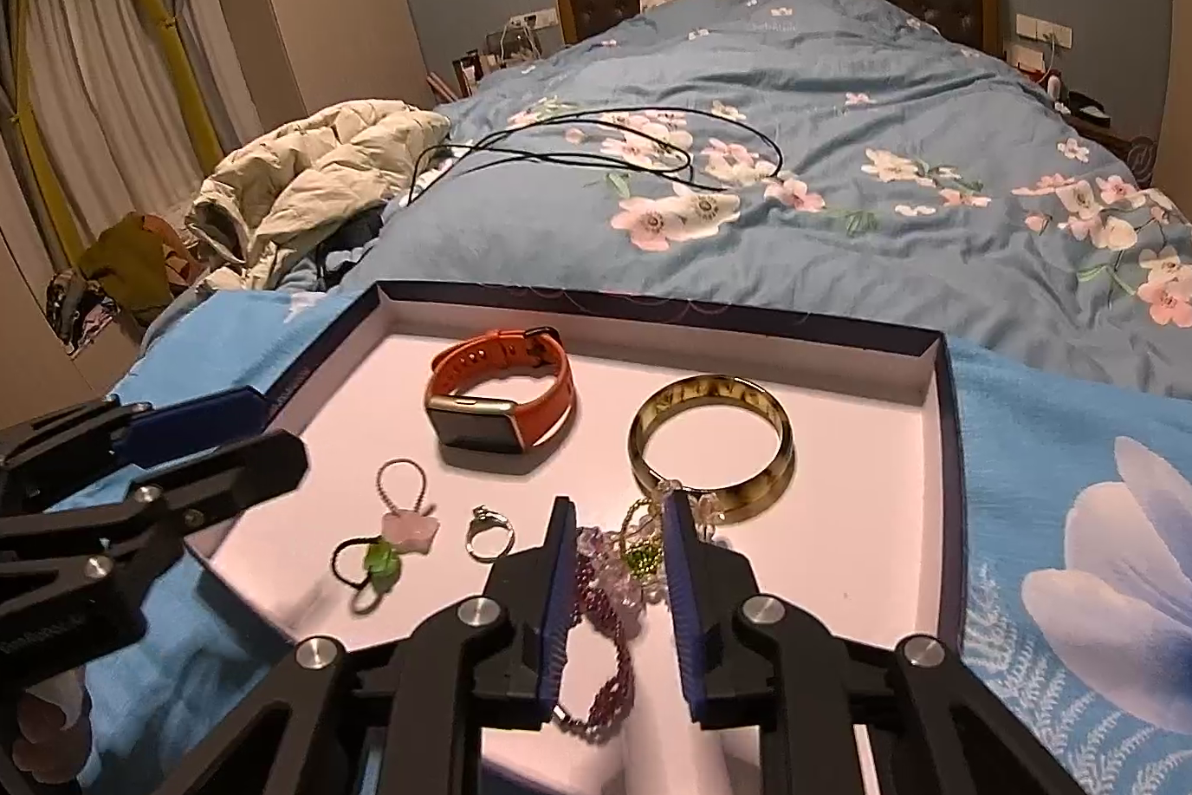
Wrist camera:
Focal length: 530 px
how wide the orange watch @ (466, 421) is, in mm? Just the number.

62

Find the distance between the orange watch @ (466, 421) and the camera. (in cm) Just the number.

20.7

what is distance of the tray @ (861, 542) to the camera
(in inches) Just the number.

6.3

